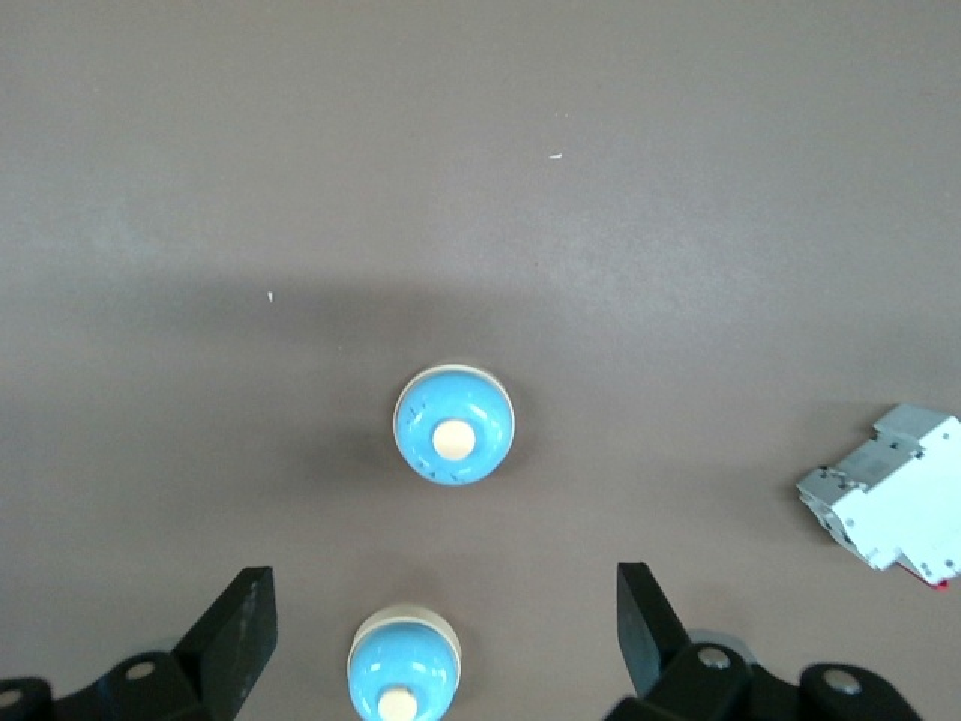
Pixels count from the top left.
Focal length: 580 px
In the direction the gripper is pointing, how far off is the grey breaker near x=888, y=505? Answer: Approximately 0.116 meters.
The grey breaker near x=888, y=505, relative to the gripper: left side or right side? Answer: Pretty sure it's right.
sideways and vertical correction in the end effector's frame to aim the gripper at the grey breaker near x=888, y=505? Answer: It's 0.211 meters right and 0.024 meters down.
